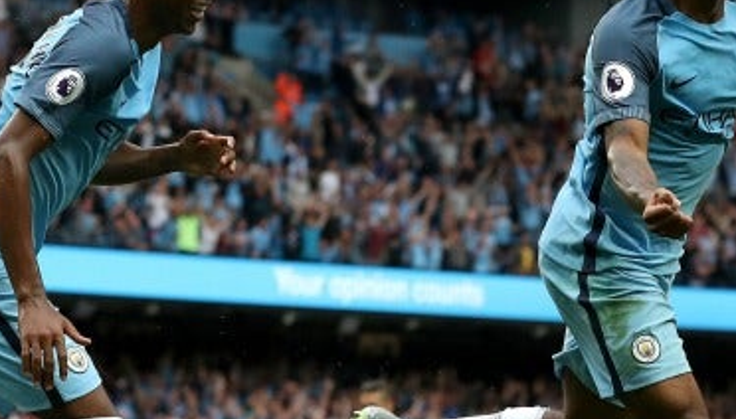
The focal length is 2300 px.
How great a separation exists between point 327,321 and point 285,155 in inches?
94.6

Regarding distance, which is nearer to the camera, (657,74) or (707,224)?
(657,74)

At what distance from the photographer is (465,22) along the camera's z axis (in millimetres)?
39218

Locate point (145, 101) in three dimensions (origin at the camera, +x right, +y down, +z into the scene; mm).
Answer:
(-778, -377, 8091)

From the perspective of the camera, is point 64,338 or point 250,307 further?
point 250,307

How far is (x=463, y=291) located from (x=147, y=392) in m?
5.02

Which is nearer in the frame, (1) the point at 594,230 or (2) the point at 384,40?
(1) the point at 594,230

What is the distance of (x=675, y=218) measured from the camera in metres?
6.91

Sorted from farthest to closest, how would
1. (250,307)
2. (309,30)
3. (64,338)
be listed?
(309,30) > (250,307) > (64,338)

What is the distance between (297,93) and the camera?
115ft

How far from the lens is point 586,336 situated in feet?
26.2

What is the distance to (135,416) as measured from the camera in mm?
28261

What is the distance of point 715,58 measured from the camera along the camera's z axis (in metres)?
8.02

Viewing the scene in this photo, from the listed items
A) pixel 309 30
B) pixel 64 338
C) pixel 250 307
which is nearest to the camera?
pixel 64 338

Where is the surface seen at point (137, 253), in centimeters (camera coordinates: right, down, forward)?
(-291, 56, 2924)

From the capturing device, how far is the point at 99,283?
2890cm

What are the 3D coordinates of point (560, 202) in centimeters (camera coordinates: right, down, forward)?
(70, -3, 830)

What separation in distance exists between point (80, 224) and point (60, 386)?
21.3m

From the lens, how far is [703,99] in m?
8.01

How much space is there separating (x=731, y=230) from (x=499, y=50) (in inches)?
223

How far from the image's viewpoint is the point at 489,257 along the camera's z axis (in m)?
32.0

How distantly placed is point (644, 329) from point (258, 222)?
76.3ft

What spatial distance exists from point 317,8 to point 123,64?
3182 cm
